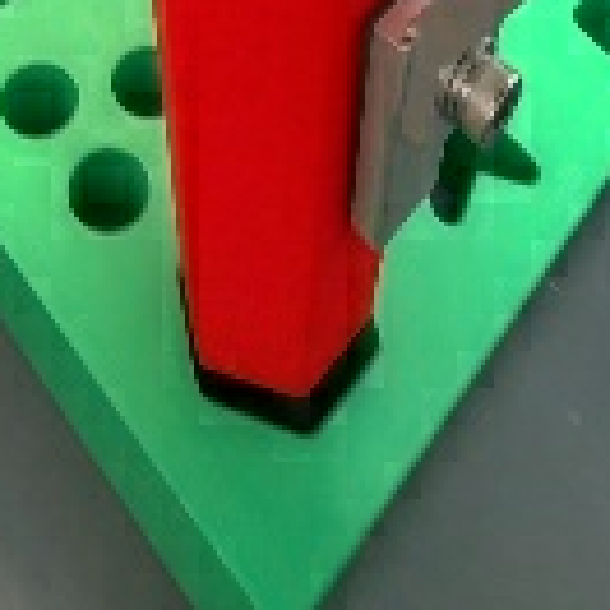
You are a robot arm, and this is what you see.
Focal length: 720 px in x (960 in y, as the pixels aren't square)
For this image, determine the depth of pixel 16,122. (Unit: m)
0.21 m

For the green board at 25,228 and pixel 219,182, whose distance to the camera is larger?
The green board at 25,228

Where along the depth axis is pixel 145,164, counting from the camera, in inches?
8 in

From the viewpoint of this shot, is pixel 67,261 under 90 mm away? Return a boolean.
False

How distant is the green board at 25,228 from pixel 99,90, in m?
0.04 m

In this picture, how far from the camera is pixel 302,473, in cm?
17 cm

